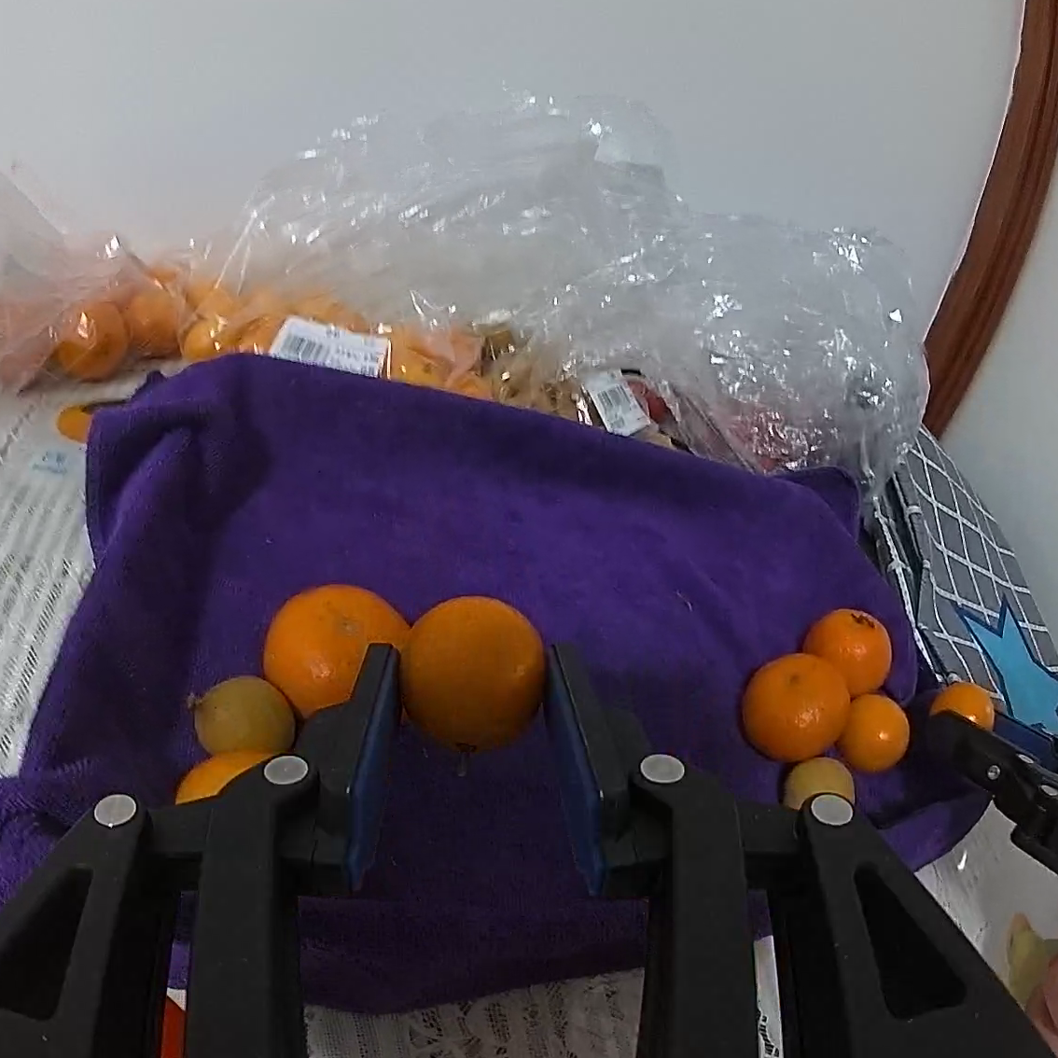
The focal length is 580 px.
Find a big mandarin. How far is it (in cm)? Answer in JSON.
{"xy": [794, 712], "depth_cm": 16.5}
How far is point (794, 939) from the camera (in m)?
0.051
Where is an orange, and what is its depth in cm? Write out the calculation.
Position in the image: (472, 657)
Endpoints: (472, 597), (472, 750)
Size in pixels = 750 - 597 = 153 px
True size ~ 3.1 cm
Depth = focal length * true size / size in pixels = 580 * 3.1 / 153 = 11.8 cm
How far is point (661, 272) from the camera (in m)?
0.323
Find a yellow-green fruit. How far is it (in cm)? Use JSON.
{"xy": [239, 716], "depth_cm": 12.0}
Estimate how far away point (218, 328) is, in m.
0.262
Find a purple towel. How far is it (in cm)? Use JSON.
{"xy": [244, 484], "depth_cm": 20.5}
